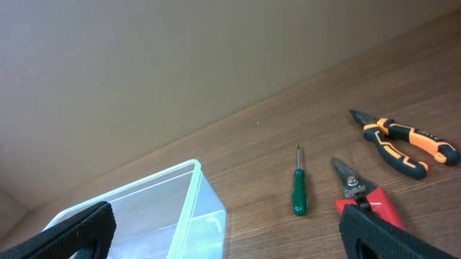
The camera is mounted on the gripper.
**Judging by the camera image, is 'the gripper is not to the right of the screwdriver at (x=300, y=200)' true or false?**
true

**To set a cup down as far from the screwdriver at (x=300, y=200) as possible, which side of the image should it go on, right or left?**
left

